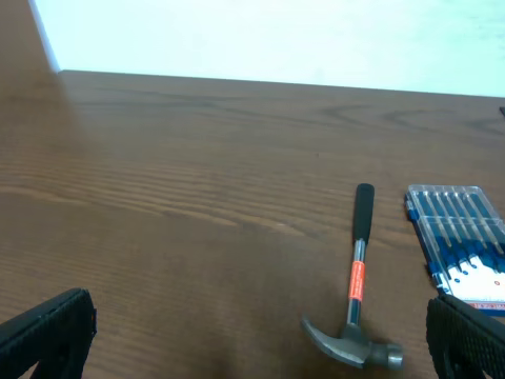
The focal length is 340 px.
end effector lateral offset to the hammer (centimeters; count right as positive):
5.6
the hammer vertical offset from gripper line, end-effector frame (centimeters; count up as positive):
-10.9
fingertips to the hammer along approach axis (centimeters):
7.6
